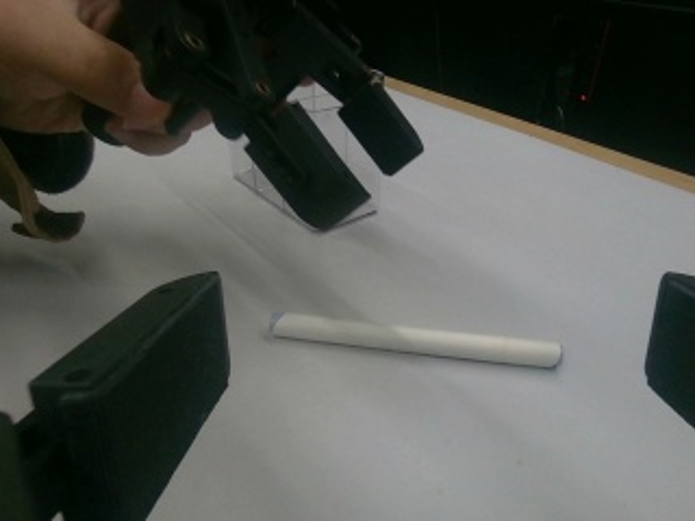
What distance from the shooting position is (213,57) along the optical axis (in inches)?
6.08

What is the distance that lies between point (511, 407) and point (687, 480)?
0.072 metres

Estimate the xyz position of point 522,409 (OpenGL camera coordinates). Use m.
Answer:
(0.080, -0.068, -0.208)

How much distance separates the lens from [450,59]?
2.173 metres

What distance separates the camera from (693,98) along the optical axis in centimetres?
178.9

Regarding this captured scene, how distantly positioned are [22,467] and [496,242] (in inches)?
12.30

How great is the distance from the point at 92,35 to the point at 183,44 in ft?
0.283

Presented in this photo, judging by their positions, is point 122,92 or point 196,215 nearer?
point 122,92

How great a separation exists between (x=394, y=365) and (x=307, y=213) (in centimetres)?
10.2

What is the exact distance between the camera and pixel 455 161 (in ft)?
1.485

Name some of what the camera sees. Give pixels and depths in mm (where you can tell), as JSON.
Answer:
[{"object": "tube", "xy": [415, 339], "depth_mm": 237}, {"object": "box", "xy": [257, 181]}]

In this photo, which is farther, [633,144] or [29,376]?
[633,144]

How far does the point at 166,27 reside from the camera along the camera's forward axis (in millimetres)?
149

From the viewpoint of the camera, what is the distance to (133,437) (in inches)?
2.57

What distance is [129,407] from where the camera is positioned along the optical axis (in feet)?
0.210

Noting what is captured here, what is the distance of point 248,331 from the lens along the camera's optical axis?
0.820ft

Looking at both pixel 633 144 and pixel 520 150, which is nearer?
pixel 520 150

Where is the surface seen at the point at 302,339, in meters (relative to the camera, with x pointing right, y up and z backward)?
(-0.022, -0.041, -0.246)
